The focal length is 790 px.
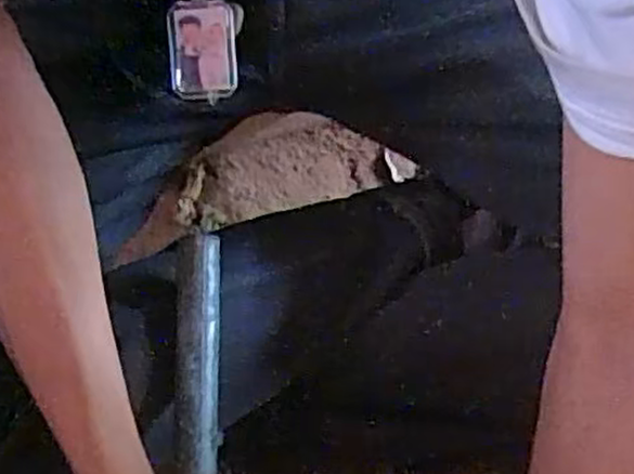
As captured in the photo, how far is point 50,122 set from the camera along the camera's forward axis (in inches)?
16.11

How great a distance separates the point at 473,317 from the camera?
0.551 metres

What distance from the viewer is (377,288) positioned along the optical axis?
54.8cm

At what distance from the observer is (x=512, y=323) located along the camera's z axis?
1.799 feet

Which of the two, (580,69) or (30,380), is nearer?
(580,69)

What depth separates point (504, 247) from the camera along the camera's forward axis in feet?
1.790

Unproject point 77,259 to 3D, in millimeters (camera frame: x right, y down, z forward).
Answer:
(-122, 11, 397)

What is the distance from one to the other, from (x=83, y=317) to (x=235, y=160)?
34.2 centimetres

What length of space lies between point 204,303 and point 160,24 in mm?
174

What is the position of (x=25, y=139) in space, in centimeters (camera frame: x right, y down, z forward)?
(-14.7, -4.9, 39.2)

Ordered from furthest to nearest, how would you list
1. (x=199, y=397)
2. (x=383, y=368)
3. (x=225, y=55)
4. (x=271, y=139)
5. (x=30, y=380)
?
(x=271, y=139), (x=383, y=368), (x=225, y=55), (x=199, y=397), (x=30, y=380)

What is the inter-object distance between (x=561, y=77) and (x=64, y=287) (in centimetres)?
24.7

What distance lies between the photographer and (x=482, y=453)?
544 millimetres

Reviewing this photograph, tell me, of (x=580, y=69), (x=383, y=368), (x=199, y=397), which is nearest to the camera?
(x=580, y=69)

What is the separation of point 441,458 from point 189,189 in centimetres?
31.3

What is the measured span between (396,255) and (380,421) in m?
0.115

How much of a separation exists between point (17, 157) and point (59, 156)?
0.025 metres

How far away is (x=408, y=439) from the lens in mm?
544

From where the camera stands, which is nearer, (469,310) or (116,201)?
(116,201)

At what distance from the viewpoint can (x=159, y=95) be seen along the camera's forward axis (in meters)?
0.491

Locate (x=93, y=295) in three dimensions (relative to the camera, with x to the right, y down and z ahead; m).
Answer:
(-0.114, 0.030, 0.398)

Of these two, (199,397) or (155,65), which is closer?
(199,397)

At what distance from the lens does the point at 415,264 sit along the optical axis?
54.9cm
